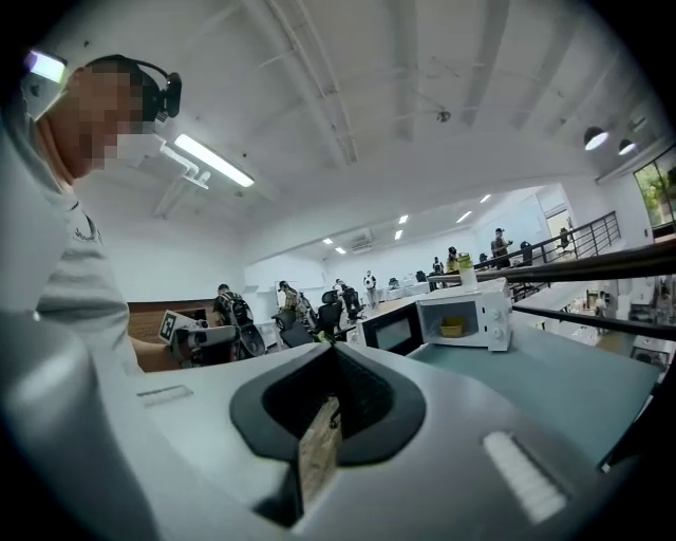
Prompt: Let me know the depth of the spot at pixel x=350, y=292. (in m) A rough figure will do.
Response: 5.00 meters

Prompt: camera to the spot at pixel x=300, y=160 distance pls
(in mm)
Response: 2485 millimeters

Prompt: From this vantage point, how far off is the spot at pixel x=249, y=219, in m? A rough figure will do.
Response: 3.39 meters

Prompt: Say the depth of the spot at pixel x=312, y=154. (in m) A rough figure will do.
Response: 2.45 meters

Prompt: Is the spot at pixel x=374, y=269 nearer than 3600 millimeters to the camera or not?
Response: nope

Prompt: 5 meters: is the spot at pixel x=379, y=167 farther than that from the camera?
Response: nope

